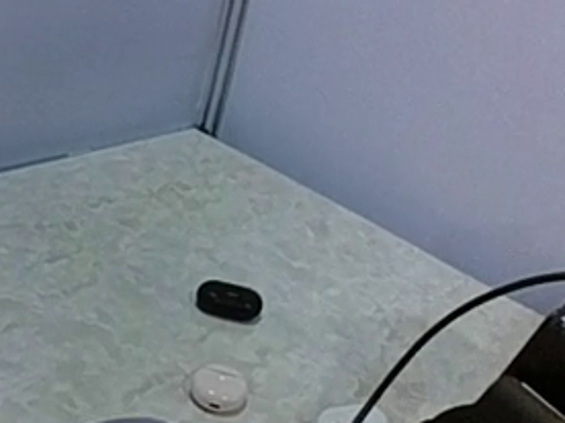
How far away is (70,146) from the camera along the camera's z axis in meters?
0.927

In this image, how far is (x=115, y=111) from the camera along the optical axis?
0.972 meters

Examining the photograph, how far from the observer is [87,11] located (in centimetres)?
84.1

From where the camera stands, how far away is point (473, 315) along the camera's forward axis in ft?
2.724

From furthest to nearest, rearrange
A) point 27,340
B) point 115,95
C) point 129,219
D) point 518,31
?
point 115,95 → point 518,31 → point 129,219 → point 27,340

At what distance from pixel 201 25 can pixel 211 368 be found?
24.74 inches

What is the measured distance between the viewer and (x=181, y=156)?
39.40 inches

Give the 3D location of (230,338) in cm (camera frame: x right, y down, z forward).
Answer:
(-4.8, 12.2, 66.2)

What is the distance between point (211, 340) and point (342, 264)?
0.832 feet

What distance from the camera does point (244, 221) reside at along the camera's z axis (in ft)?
2.884

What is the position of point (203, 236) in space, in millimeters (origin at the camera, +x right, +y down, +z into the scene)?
(-92, 29, 817)

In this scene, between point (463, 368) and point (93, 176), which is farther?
point (93, 176)

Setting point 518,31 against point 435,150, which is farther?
point 435,150

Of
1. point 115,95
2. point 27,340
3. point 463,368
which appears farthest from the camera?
point 115,95

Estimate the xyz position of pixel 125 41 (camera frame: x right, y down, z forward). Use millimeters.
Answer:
(-214, -236, 930)

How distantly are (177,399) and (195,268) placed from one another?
0.681 ft

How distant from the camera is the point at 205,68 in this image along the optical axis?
1112mm

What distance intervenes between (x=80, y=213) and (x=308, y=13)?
0.483m

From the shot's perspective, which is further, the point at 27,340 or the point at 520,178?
the point at 520,178

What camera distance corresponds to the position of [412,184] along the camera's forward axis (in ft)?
3.304

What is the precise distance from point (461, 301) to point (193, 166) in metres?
0.415

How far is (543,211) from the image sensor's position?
2.977 feet

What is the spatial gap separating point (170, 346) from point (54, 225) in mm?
221
